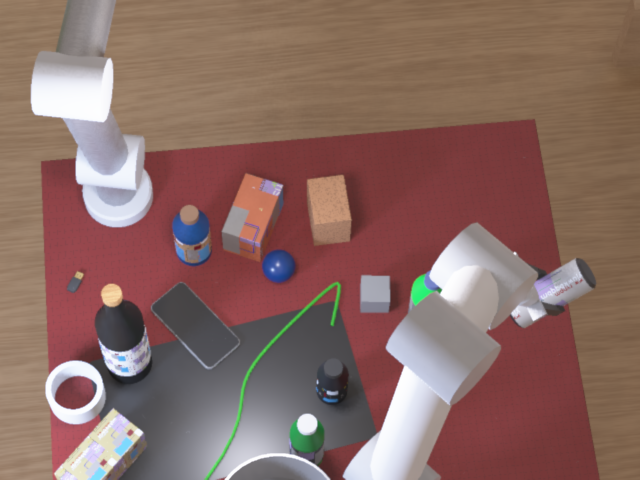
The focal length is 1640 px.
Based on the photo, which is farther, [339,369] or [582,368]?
[582,368]

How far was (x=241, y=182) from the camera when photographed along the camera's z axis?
2.872 meters

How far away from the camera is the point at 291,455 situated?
254.8 cm

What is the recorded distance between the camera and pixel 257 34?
3.896m

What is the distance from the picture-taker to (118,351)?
2.573m

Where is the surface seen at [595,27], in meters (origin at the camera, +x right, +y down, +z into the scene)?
(0.660, -0.509, 3.919)

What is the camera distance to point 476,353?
6.755 ft

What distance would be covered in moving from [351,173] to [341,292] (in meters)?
0.228

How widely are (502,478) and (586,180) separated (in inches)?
49.24

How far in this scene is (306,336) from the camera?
275.3 centimetres

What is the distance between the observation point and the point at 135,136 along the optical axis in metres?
2.714

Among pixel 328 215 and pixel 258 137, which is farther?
pixel 258 137

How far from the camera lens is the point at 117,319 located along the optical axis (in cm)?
250.8

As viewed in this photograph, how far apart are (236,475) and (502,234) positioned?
64.9 cm

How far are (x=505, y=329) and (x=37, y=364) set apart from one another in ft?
3.986

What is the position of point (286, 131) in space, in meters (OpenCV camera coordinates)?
(-0.078, -0.251, 3.789)

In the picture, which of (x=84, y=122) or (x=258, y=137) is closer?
(x=84, y=122)
